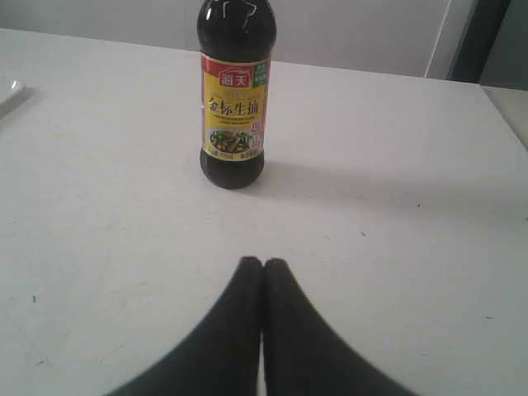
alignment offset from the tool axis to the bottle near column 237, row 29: left 1.6 cm; up 7.1 cm
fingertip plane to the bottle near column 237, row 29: 23.0 cm
